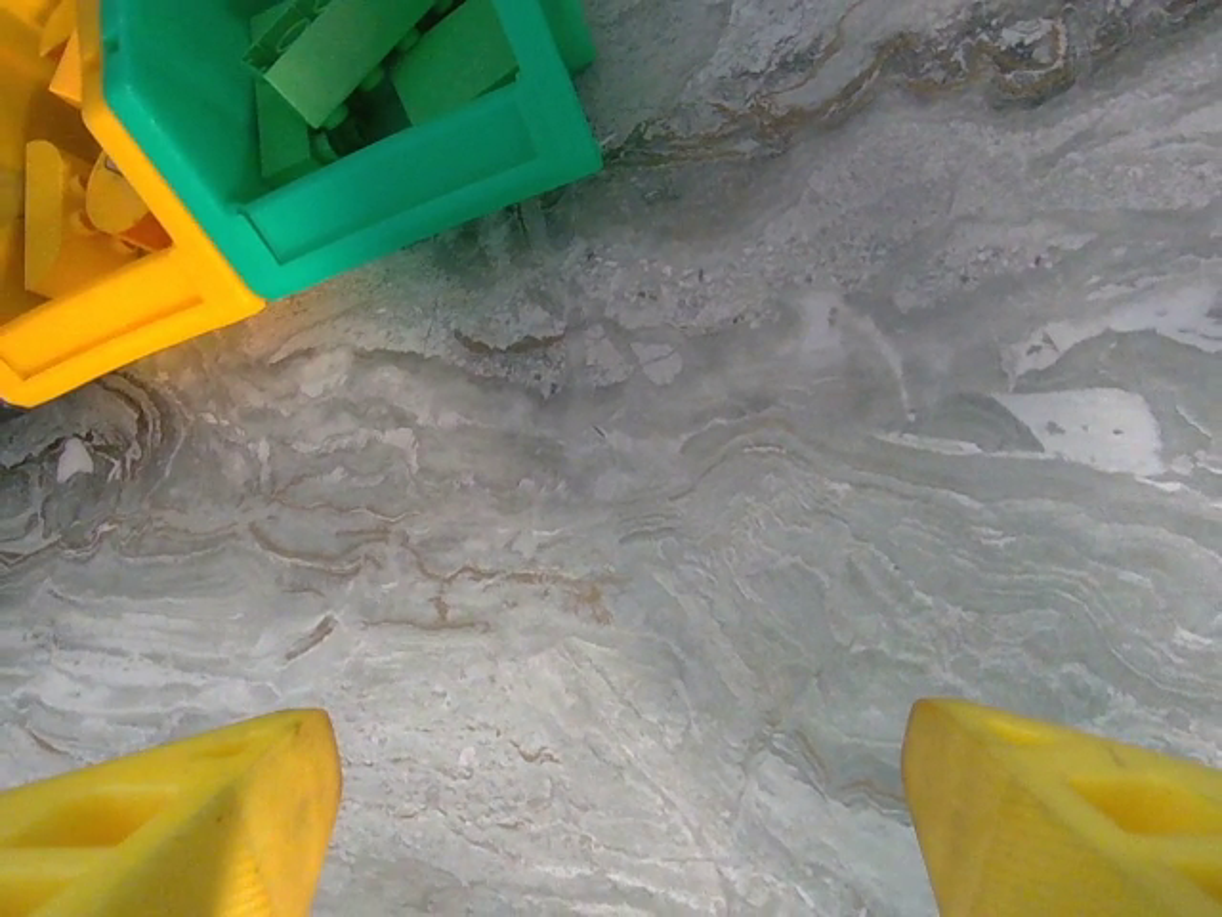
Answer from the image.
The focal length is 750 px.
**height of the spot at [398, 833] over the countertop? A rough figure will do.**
It's 0mm up.

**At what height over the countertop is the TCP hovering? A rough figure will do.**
The drop is 111mm.

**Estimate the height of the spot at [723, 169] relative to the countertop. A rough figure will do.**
Its height is 0mm.

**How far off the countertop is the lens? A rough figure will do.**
The camera is at 202mm.

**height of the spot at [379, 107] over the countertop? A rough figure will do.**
Its height is 25mm.

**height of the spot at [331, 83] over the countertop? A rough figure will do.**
It's 51mm up.

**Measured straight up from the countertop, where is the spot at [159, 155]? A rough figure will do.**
Its height is 69mm.

